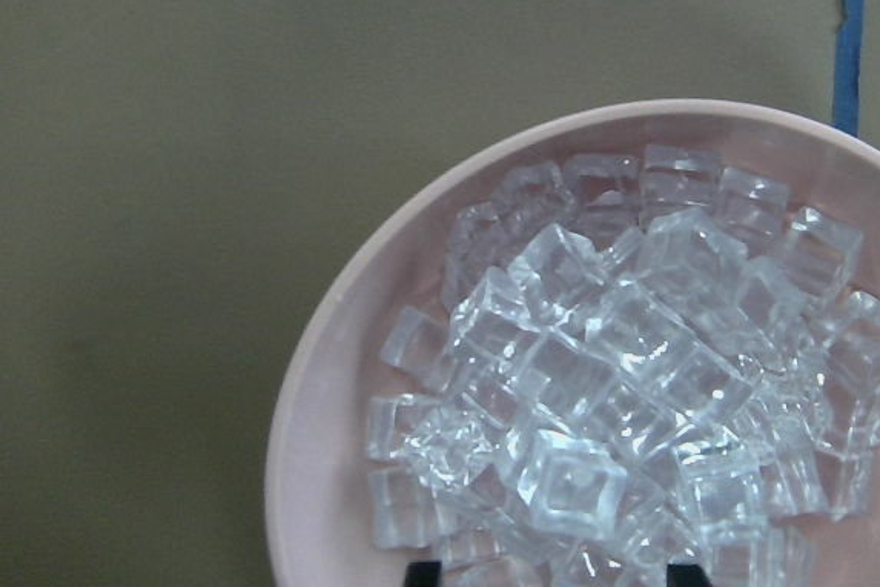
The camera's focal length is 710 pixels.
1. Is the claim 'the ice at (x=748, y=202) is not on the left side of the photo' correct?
yes
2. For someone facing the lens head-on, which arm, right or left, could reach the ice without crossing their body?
left
